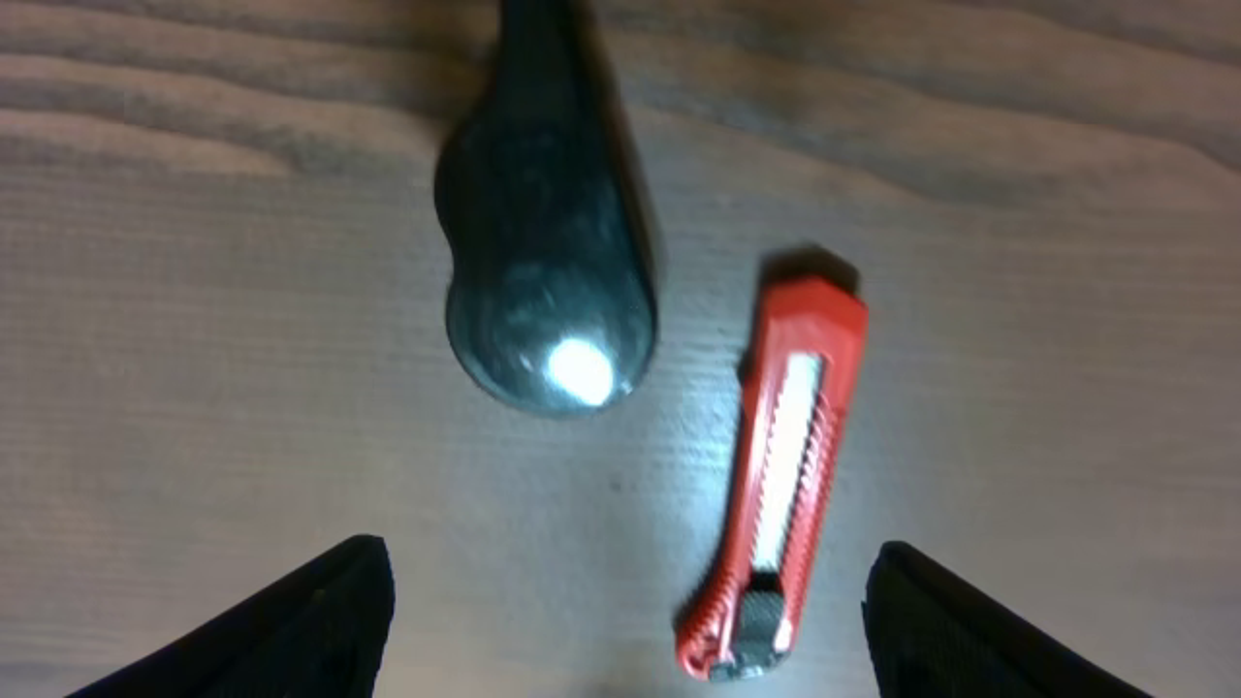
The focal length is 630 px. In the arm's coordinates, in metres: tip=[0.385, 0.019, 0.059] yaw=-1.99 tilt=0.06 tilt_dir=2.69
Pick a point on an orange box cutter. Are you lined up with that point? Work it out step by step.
Orange box cutter: pixel (743, 619)
Spot straight below the gripper: (621, 389)
Offset right in the image ≈ 0.040 m
Offset up in the image ≈ -0.092 m
Image right, in the arm's axes = (cos(yaw), sin(yaw)) = (cos(-1.99), sin(-1.99)) = (-0.407, -0.913)
Image up, in the arm's axes = (-sin(yaw), cos(yaw)) = (0.913, -0.407)
Move = offset right × image right + offset up × image up = 0.040 × (-0.407, -0.913) + (-0.092) × (0.913, -0.407) = (-0.100, 0.001) m
Target = tip + move = (0.385, 0.019) + (-0.100, 0.001) = (0.285, 0.020) m
Length of the move = √((-0.100)² + 0.001²) = 0.100 m
Lined up (within 0.02 m)? 0.100 ≥ 0.02, so no
